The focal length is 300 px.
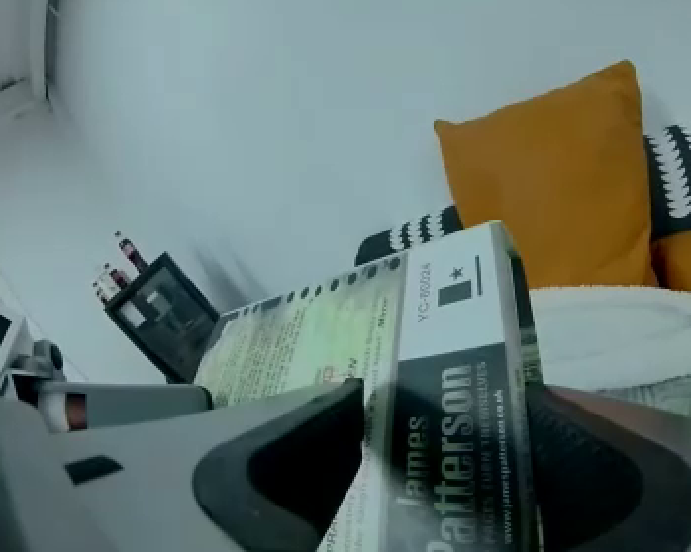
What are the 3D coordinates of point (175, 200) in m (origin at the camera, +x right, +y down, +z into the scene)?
(-0.917, -0.368, 1.557)

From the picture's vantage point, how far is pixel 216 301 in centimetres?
214.8

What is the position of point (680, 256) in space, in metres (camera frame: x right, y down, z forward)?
(0.540, -0.015, 0.290)

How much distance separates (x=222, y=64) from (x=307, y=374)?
100.9 cm

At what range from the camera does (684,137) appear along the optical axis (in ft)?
0.844

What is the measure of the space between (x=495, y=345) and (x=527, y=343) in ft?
0.047

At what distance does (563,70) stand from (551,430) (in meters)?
0.595

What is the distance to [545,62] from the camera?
367mm

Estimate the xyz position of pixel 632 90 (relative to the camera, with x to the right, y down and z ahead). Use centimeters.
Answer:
(39.9, -27.2, 24.5)

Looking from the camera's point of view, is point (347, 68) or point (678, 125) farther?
point (347, 68)

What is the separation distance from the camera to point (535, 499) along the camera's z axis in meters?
0.076

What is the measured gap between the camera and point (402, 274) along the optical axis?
133 mm

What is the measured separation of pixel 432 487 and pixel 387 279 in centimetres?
8.7

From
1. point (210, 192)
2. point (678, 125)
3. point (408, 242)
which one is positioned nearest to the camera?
point (678, 125)

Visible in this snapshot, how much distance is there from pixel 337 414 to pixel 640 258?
0.465 m

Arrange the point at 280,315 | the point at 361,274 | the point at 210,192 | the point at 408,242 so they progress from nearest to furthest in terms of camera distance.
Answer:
the point at 361,274 → the point at 280,315 → the point at 408,242 → the point at 210,192

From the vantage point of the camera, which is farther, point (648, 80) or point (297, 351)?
point (648, 80)

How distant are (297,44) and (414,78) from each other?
12.64 inches

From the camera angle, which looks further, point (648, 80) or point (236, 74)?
point (236, 74)

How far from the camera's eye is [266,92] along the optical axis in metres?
0.777

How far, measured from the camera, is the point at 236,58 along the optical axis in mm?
758

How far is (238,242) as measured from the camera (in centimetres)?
141.9

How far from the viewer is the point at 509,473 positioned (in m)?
0.080
